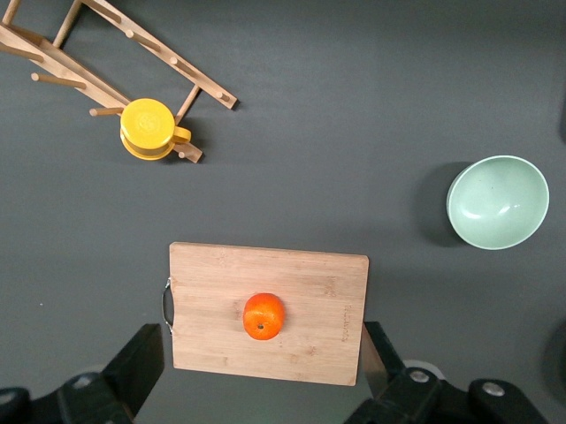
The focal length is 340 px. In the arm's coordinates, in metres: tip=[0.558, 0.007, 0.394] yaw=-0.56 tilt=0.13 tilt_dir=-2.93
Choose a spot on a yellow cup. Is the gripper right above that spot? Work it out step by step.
Yellow cup: at (150, 132)
Where the gripper would land: (303, 209)
Gap right in the picture ≈ -0.193 m
Gap up in the picture ≈ 0.120 m
Picture right, in the arm's axes = (cos(yaw), sin(yaw)) = (cos(-0.56), sin(-0.56)) = (0.847, -0.531)
Picture up, in the arm's axes = (-sin(yaw), cos(yaw)) = (0.531, 0.847)
Move = gap right × picture right + gap up × picture up = -0.193 × (0.847, -0.531) + 0.120 × (0.531, 0.847) = (-0.100, 0.204) m
New position = tip + move = (0.558, 0.007) + (-0.100, 0.204) = (0.458, 0.211) m
Length of the move = √((-0.100)² + 0.204²) = 0.227 m
Lined up (within 0.02 m)? 0.227 ≥ 0.02, so no
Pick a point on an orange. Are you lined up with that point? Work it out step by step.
Orange: at (263, 309)
Where the gripper would land: (303, 209)
Gap right in the picture ≈ -0.059 m
Gap up in the picture ≈ -0.148 m
Picture right, in the arm's axes = (cos(yaw), sin(yaw)) = (cos(-0.56), sin(-0.56)) = (0.847, -0.531)
Picture up, in the arm's axes = (-sin(yaw), cos(yaw)) = (0.531, 0.847)
Move = gap right × picture right + gap up × picture up = -0.059 × (0.847, -0.531) + (-0.148) × (0.531, 0.847) = (-0.129, -0.094) m
New position = tip + move = (0.558, 0.007) + (-0.129, -0.094) = (0.429, -0.087) m
Length of the move = √((-0.129)² + (-0.094)²) = 0.160 m
Lined up (within 0.02 m)? 0.160 ≥ 0.02, so no
